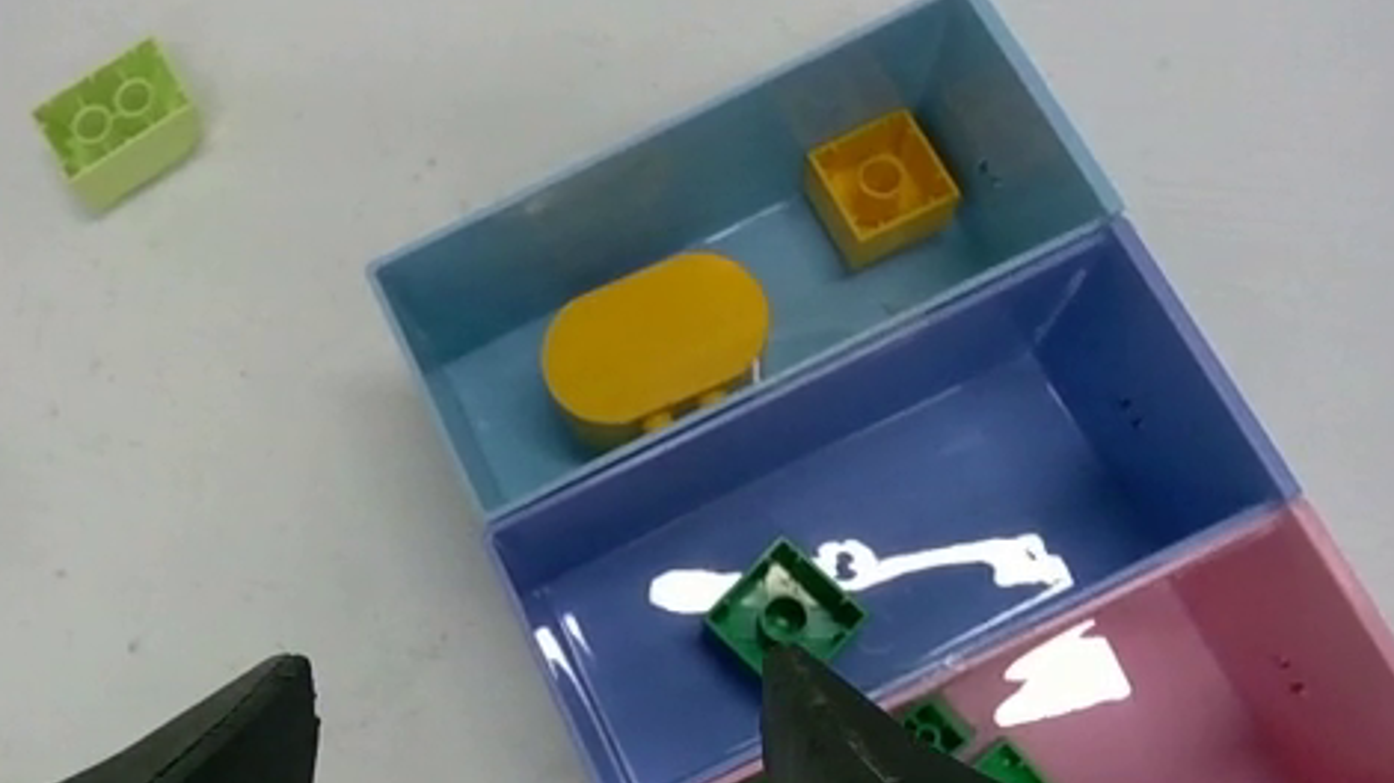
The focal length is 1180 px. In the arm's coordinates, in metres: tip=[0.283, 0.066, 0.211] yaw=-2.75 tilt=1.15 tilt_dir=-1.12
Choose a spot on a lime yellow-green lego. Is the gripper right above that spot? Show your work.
Lime yellow-green lego: pixel (129, 123)
Spot straight below the gripper: (650, 772)
Offset right in the picture ~ -0.160 m
Offset up in the picture ~ 0.205 m
Picture right, in the arm's axes = (cos(yaw), sin(yaw)) = (cos(-2.75), sin(-2.75)) = (-0.924, -0.382)
Picture up, in the arm's axes = (-sin(yaw), cos(yaw)) = (0.382, -0.924)
Move = offset right * picture right + offset up * picture up = -0.160 * (-0.924, -0.382) + 0.205 * (0.382, -0.924) = (0.226, -0.128) m
Goal = tip + move = (0.283, 0.066) + (0.226, -0.128) = (0.509, -0.062) m
Distance to move = sqrt(0.226**2 + (-0.128)**2) = 0.260 m
Lined up (within 0.02 m)? 0.260 >= 0.02, so no
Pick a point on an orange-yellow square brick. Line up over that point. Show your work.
Orange-yellow square brick: pixel (879, 182)
Spot straight below the gripper: (650, 772)
Offset right in the picture ~ 0.072 m
Offset up in the picture ~ 0.164 m
Picture right, in the arm's axes = (cos(yaw), sin(yaw)) = (cos(-2.75), sin(-2.75)) = (-0.924, -0.382)
Picture up, in the arm's axes = (-sin(yaw), cos(yaw)) = (0.382, -0.924)
Move = offset right * picture right + offset up * picture up = 0.072 * (-0.924, -0.382) + 0.164 * (0.382, -0.924) = (-0.004, -0.179) m
Goal = tip + move = (0.283, 0.066) + (-0.004, -0.179) = (0.279, -0.113) m
Distance to move = sqrt((-0.004)**2 + (-0.179)**2) = 0.179 m
Lined up before moving (within 0.02 m)? 0.179 >= 0.02, so no
